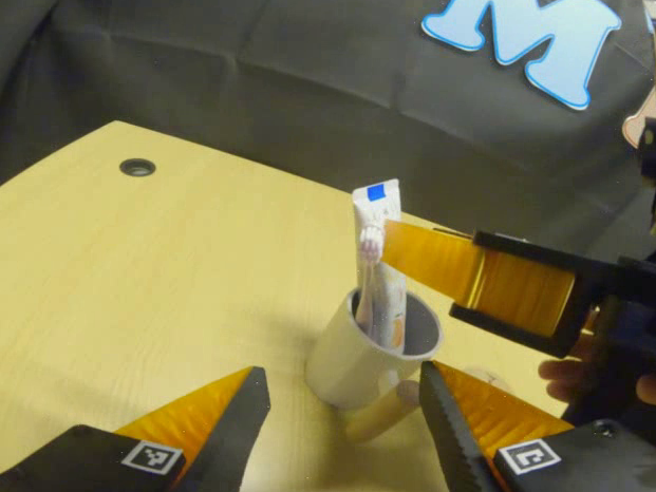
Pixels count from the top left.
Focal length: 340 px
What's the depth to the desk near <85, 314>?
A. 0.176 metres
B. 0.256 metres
B. 0.256 metres
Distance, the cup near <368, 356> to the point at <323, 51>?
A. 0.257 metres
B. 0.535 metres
B. 0.535 metres
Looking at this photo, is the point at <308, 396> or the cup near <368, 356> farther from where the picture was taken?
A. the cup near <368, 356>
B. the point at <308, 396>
B. the point at <308, 396>
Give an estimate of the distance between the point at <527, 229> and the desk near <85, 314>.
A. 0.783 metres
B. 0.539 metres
A. 0.783 metres
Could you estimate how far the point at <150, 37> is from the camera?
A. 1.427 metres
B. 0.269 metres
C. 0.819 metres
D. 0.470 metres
D. 0.470 metres
